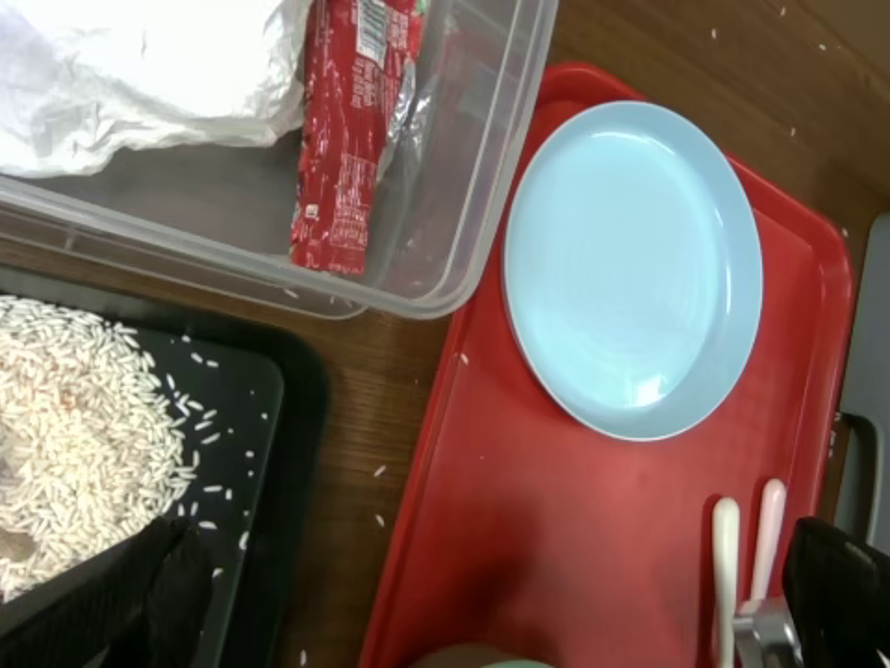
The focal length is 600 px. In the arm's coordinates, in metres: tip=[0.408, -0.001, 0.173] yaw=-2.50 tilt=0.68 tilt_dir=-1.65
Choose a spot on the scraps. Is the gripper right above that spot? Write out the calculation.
Scraps: pixel (36, 446)
Going straight down, the gripper lands at: (293, 427)
Offset right in the picture: about -0.088 m
Offset up in the picture: about -0.003 m
Picture right, in the arm's axes = (cos(yaw), sin(yaw)) = (cos(-2.50), sin(-2.50)) = (-0.801, -0.598)
Picture up, in the arm's axes = (-sin(yaw), cos(yaw)) = (0.598, -0.801)
Move = offset right * picture right + offset up * picture up = -0.088 * (-0.801, -0.598) + (-0.003) * (0.598, -0.801) = (0.069, 0.055) m
New position = tip + move = (0.408, -0.001) + (0.069, 0.055) = (0.477, 0.054) m
Length of the move = sqrt(0.069^2 + 0.055^2) = 0.088 m
Lined up (within 0.02 m)? 0.088 >= 0.02, so no
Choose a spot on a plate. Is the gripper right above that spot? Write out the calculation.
Plate: pixel (638, 269)
Going straight down, the gripper lands at: (293, 427)
Offset right in the picture: about 0.191 m
Offset up in the picture: about 0.082 m
Picture right, in the arm's axes = (cos(yaw), sin(yaw)) = (cos(-2.50), sin(-2.50)) = (-0.801, -0.598)
Picture up, in the arm's axes = (-sin(yaw), cos(yaw)) = (0.598, -0.801)
Move = offset right * picture right + offset up * picture up = 0.191 * (-0.801, -0.598) + 0.082 * (0.598, -0.801) = (-0.104, -0.180) m
New position = tip + move = (0.408, -0.001) + (-0.104, -0.180) = (0.304, -0.181) m
Length of the move = sqrt((-0.104)^2 + (-0.180)^2) = 0.208 m
Lined up (within 0.02 m)? 0.208 >= 0.02, so no
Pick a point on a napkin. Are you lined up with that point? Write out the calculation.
Napkin: pixel (71, 75)
Going straight down, the gripper lands at: (293, 427)
Offset right in the picture: about -0.079 m
Offset up in the picture: about 0.121 m
Picture right, in the arm's axes = (cos(yaw), sin(yaw)) = (cos(-2.50), sin(-2.50)) = (-0.801, -0.598)
Picture up, in the arm's axes = (-sin(yaw), cos(yaw)) = (0.598, -0.801)
Move = offset right * picture right + offset up * picture up = -0.079 * (-0.801, -0.598) + 0.121 * (0.598, -0.801) = (0.136, -0.050) m
New position = tip + move = (0.408, -0.001) + (0.136, -0.050) = (0.544, -0.051) m
Length of the move = sqrt(0.136^2 + (-0.050)^2) = 0.145 m
Lined up (within 0.02 m)? 0.145 >= 0.02, so no
